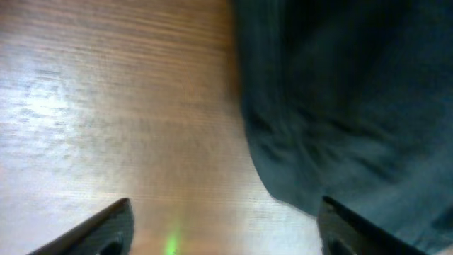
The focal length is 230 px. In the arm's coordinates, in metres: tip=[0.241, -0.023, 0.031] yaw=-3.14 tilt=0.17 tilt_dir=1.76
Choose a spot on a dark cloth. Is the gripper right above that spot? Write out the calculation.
Dark cloth: pixel (347, 60)
Where the gripper would land: (223, 144)
Gap right in the picture ≈ 0.054 m
Gap up in the picture ≈ 0.049 m
Picture right, in the arm's axes = (cos(yaw), sin(yaw)) = (cos(-3.14), sin(-3.14)) = (-1.000, -0.002)
Picture up, in the arm's axes = (-sin(yaw), cos(yaw)) = (0.002, -1.000)
Move = gap right * picture right + gap up * picture up = 0.054 * (-1.000, -0.002) + 0.049 * (0.002, -1.000) = (-0.054, -0.049) m
New position = tip + move = (0.241, -0.023) + (-0.054, -0.049) = (0.187, -0.072) m
Distance to move = sqrt((-0.054)^2 + (-0.049)^2) = 0.073 m
Lined up (within 0.02 m)? 0.073 >= 0.02, so no
